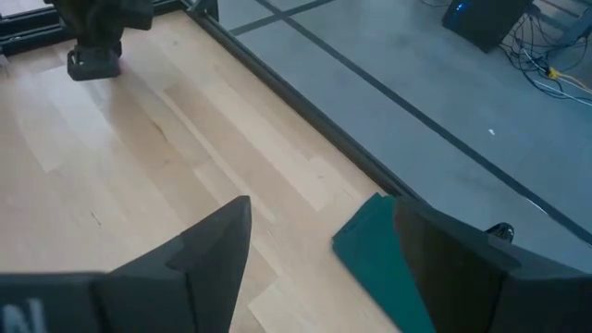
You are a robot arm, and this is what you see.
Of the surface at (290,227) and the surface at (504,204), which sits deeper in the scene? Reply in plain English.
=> The surface at (504,204) is the more distant one.
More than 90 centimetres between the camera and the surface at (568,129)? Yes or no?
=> yes
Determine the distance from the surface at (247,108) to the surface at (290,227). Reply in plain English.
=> I get 21.2 centimetres.
